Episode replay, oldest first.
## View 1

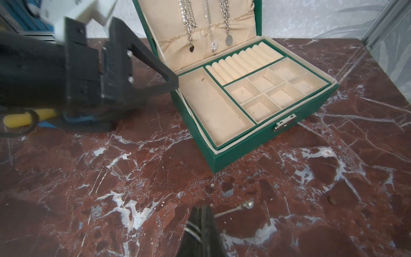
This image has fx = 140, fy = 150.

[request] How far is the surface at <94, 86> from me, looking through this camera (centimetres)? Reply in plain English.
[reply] Somewhere near 12.4 cm.
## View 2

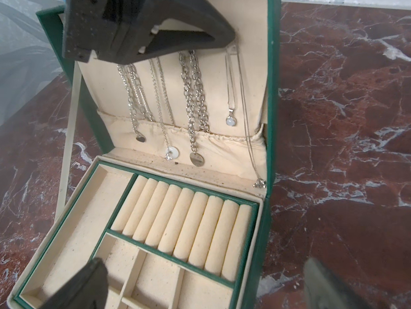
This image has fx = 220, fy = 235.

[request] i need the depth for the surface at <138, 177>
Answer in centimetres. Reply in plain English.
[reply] Somewhere near 27.0 cm.
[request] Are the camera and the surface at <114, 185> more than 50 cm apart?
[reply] Nope.
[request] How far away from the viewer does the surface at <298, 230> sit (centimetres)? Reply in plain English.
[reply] Close to 24.6 cm.
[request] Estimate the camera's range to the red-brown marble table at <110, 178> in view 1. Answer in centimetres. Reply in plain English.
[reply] The camera is 23.4 cm from the red-brown marble table at <110, 178> in view 1.
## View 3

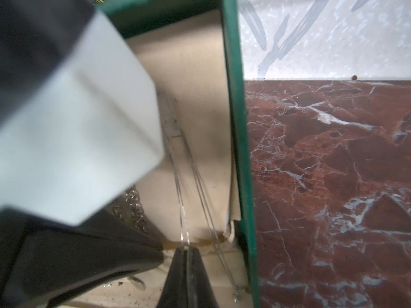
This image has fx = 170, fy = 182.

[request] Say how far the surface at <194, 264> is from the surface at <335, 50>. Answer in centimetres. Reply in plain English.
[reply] Looks like 43.0 cm.
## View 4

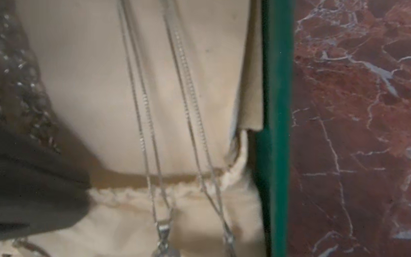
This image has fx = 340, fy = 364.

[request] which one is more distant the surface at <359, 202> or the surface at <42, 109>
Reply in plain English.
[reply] The surface at <359, 202>, by depth.
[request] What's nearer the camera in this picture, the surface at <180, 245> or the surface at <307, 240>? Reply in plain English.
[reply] It's the surface at <180, 245>.
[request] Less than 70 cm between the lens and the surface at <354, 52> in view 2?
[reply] Yep.
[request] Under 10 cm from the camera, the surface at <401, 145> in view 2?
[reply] Nope.
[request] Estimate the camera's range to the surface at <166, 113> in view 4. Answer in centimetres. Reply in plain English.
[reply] Maybe 9.5 cm.
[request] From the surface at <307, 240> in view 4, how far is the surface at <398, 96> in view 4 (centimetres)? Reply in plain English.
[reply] Roughly 10.2 cm.
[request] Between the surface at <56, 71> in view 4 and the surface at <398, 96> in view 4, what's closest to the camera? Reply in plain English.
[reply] The surface at <56, 71> in view 4, I think.
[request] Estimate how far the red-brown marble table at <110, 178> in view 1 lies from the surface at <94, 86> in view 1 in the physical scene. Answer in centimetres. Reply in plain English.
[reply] 16.4 cm or so.
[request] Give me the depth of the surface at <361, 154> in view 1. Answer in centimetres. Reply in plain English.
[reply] The surface at <361, 154> in view 1 sits about 22.8 cm away.
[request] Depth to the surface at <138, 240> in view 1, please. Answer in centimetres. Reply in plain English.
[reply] 18.9 cm or so.
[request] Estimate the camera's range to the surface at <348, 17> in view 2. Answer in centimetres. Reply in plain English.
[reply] Its depth is about 37.7 cm.
